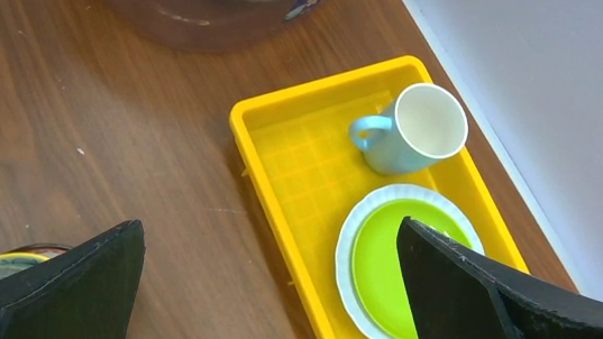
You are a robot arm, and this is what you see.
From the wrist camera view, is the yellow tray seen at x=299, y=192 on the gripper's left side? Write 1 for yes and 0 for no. 0
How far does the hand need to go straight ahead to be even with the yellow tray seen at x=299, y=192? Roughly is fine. 0.22 m
